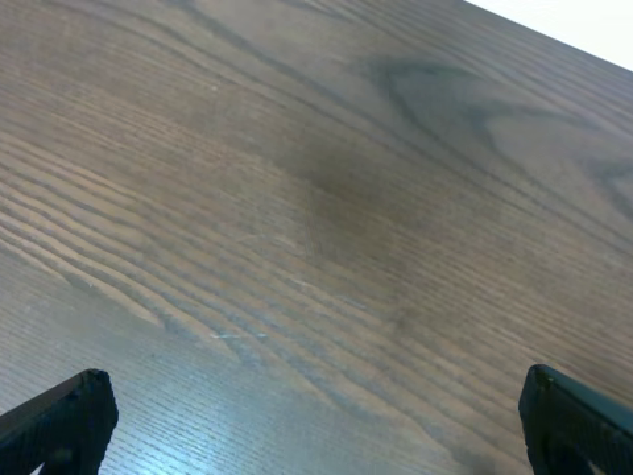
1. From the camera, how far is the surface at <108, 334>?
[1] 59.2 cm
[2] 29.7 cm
[2]
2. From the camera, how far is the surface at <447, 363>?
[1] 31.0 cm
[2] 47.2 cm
[1]
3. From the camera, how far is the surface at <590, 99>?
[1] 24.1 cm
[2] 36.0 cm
[2]
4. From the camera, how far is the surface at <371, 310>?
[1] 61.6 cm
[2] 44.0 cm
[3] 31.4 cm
[3]
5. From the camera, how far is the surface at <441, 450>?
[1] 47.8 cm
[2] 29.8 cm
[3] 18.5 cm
[2]
